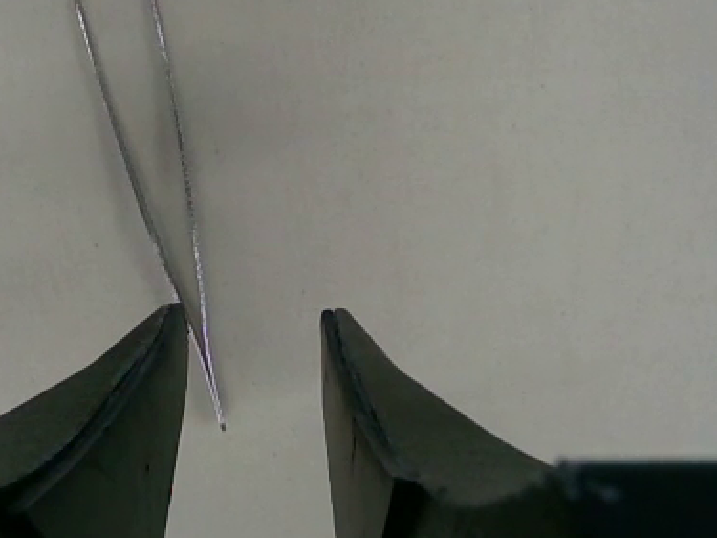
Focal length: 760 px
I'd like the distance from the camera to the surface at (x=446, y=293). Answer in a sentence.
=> I'd estimate 25.1 cm.
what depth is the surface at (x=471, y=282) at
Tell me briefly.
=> 25.2 cm, roughly.
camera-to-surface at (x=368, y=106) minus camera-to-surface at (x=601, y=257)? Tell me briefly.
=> -3.5 cm.
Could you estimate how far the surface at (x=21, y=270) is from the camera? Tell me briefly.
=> Close to 21.8 cm.
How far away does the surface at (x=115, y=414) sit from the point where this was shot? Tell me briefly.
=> Somewhere near 8.9 cm.
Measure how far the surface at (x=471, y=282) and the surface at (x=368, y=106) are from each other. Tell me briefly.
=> Best guess: 6.8 cm.
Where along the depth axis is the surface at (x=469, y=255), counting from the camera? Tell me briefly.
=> 24.8 cm, roughly.
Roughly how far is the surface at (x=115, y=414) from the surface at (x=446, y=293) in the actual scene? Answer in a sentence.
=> They're about 17.2 cm apart.
